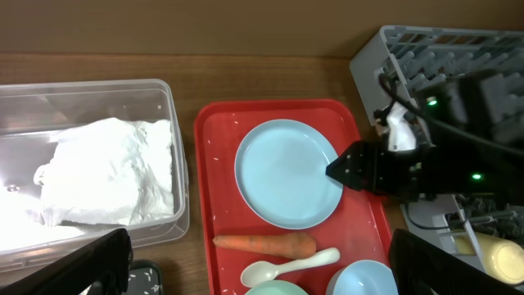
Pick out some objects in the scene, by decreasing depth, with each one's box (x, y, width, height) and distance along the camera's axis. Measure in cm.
1. gray dish rack: [350, 25, 174, 246]; 59.2 cm
2. red tray: [194, 99, 197, 196]; 44.2 cm
3. orange carrot: [213, 233, 103, 26]; 37.1 cm
4. white spoon: [241, 247, 99, 41]; 36.9 cm
5. yellow bottle: [454, 233, 70, 51]; 35.8 cm
6. clear plastic bin: [0, 79, 189, 199]; 34.3 cm
7. white cloth: [34, 118, 140, 108]; 33.3 cm

